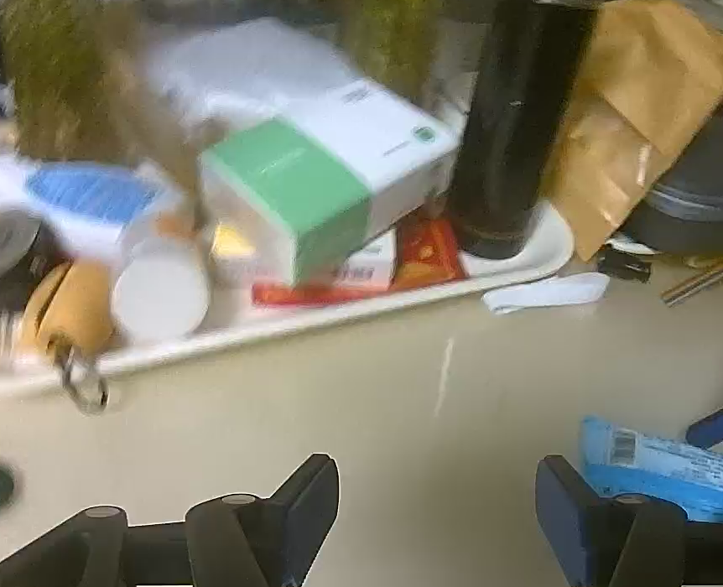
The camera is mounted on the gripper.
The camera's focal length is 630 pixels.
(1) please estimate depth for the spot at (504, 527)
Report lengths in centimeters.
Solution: 28.8 centimeters.
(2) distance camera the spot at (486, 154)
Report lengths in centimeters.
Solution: 38.6 centimeters.
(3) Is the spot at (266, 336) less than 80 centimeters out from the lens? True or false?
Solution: True.
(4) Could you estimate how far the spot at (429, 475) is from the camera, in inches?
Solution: 12.1 inches.
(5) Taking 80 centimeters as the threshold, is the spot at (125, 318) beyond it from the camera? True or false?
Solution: False.
